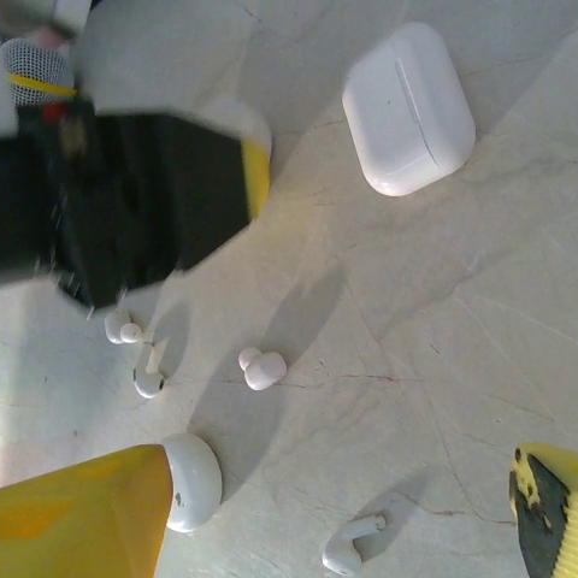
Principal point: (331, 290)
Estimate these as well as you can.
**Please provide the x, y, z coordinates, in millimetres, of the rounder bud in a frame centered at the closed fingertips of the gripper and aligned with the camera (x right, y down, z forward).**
(-33, 0, 124)

